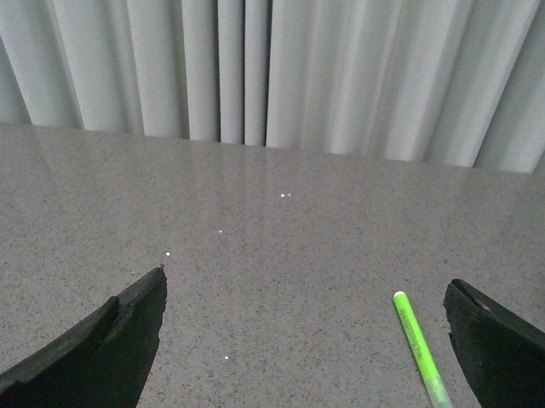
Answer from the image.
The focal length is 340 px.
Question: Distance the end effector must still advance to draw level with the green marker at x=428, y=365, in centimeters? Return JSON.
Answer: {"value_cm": 11.3}

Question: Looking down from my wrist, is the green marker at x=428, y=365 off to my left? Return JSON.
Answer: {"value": false}

